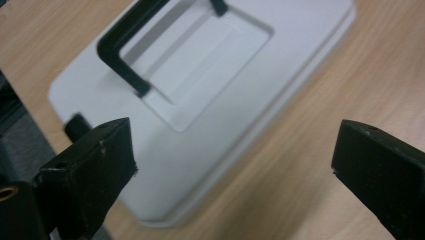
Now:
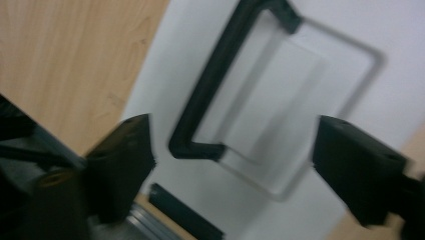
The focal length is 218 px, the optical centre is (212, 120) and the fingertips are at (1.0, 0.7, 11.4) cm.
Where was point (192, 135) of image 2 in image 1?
[121, 49]
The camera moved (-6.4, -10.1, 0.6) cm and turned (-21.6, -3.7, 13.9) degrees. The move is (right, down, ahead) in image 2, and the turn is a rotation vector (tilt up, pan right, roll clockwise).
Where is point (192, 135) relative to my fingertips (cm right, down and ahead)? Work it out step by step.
In image 1: (121, 49)
Lens distortion: small
With the camera's turn undone = (121, 49) rotated by (21.6, 3.7, -13.9) degrees = (93, -26)
Shift in y = -26 - 135 = -161 px
Pixels from centre = -26 - 120 = -146 px
Depth = (focal length * move down - pixels from centre * move ahead) / shift = (218 * (-10.1) - (-146) * 0.6) / (-161) = (-2201.8 - (-87.6)) / (-161) = -2114.2 / (-161) = 13.1 cm
Right of the camera = (x - centre x) * depth / focal length = (192 - 212) * 13.1 / 218 = -1.2 cm
Down from the camera = (y - centre y) * depth / focal length = (135 - 120) * 13.1 / 218 = 0.9 cm
Offset = (right, down, depth) - fingertips = (-1.2, 0.9, 13.1) - (1.0, 0.7, 11.4) = (-2.2, 0.2, 1.7) cm
Is that point where the fingertips would close? no
